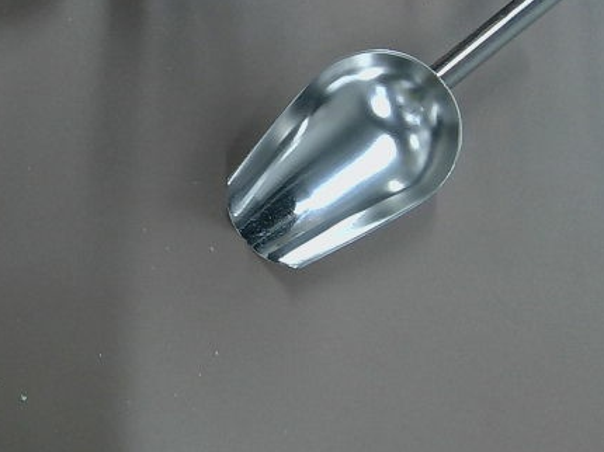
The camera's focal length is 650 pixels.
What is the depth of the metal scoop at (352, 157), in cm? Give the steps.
True size ≈ 20.3 cm
Opposite edges: (257, 253), (498, 11)
Size in pixels = √((498 − 257)² + (253 − 11)²) = 342 px
Distance from the camera = focal length × true size / size in pixels = 650 × 20.3 / 342 = 38.6 cm
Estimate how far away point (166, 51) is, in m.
0.426
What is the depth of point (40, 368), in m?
0.390
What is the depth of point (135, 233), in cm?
40.6
